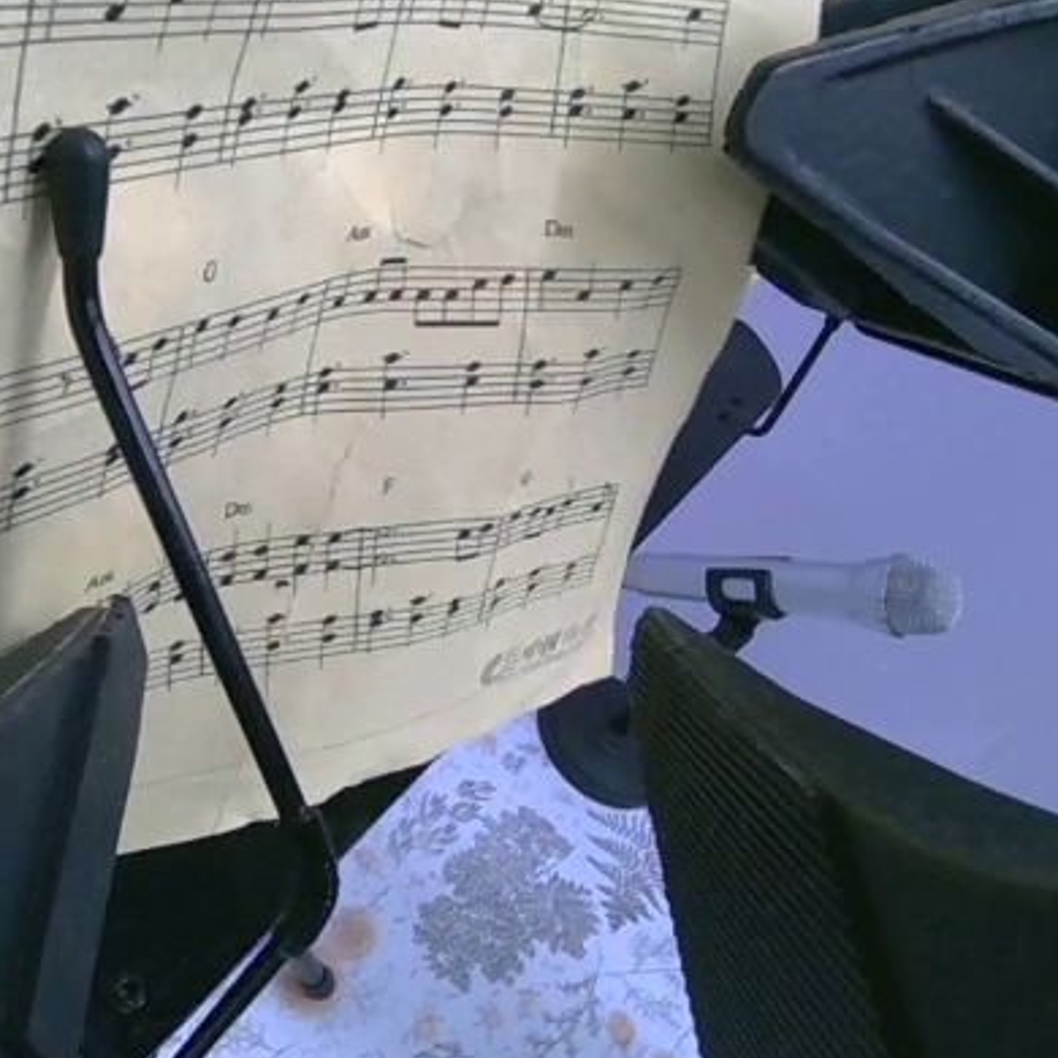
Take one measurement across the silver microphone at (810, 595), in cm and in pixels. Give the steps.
Physical span ≈ 20.7 cm
Endpoints: (647, 595), (958, 595)
Span in pixels = 958 − 647 = 311 px
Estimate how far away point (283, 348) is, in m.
0.15
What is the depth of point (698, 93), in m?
0.17
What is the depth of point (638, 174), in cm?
17.7
